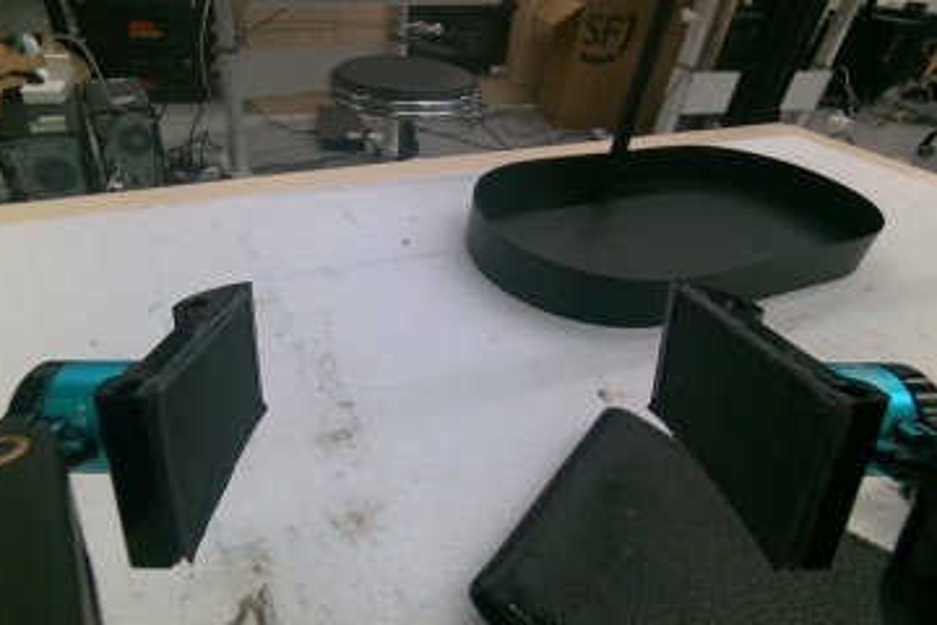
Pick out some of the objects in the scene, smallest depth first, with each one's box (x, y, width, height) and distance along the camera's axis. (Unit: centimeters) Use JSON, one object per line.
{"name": "black leather case", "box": [471, 409, 417, 216], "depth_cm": 19.0}
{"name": "black oval tray", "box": [466, 146, 419, 182], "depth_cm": 37.6}
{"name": "round black stool", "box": [331, 55, 151, 104], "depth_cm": 107.3}
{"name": "black computer tower", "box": [83, 78, 81, 112], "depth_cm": 141.2}
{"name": "black computer tower", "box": [68, 0, 148, 102], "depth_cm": 216.9}
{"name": "brown cardboard box", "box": [536, 0, 151, 133], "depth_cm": 236.6}
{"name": "black computer tower", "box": [409, 0, 106, 76], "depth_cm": 268.8}
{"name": "brown cardboard box", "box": [505, 0, 42, 104], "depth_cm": 275.5}

